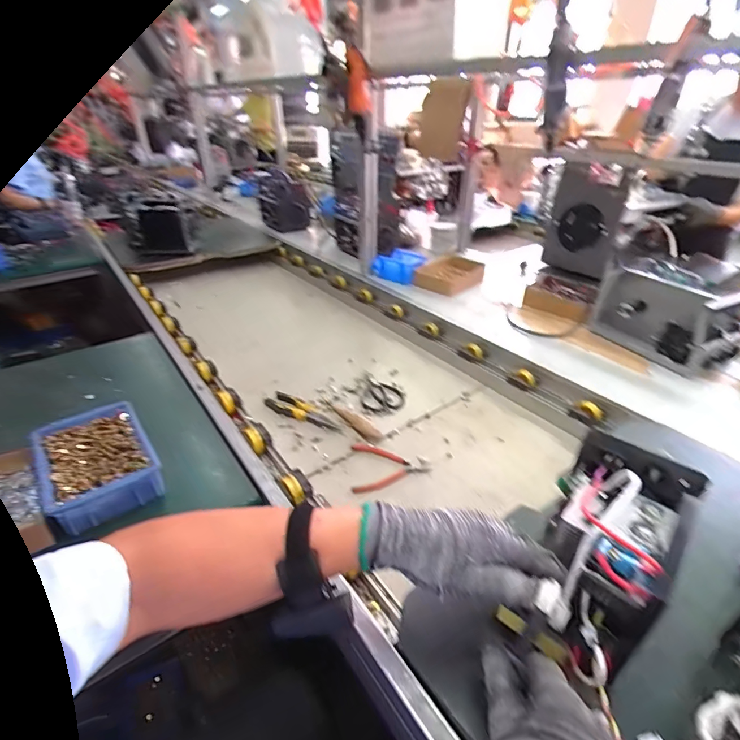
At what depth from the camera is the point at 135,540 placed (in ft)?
1.114

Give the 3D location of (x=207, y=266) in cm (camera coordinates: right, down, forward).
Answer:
(-59.5, -37.9, 153.7)

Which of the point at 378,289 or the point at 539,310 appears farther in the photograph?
the point at 378,289

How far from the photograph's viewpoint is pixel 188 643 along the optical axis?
98.3 cm

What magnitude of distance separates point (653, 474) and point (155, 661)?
3.648 feet

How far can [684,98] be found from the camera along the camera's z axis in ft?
4.689

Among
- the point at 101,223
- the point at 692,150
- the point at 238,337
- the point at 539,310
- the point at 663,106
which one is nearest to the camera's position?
the point at 663,106

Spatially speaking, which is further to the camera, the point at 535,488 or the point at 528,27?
the point at 528,27

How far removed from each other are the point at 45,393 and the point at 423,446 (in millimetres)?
701

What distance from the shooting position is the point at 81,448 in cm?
61.7

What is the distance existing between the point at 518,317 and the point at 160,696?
123.1 centimetres

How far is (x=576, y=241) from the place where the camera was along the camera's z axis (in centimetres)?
135.3

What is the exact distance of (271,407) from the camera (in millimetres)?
882

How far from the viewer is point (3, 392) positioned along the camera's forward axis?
2.424 ft

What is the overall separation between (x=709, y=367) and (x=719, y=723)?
754 millimetres

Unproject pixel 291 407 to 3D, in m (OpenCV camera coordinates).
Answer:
(-0.162, 0.078, 0.862)

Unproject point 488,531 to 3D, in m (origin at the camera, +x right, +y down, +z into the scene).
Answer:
(0.107, 0.145, 0.369)

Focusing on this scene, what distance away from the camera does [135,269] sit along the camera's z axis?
137.6 cm

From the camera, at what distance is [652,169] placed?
53.71 inches

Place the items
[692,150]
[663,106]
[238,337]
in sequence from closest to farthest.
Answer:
[663,106] < [692,150] < [238,337]

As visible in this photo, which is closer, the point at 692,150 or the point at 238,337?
the point at 692,150

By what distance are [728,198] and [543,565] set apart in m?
1.646

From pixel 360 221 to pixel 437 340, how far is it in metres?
0.590
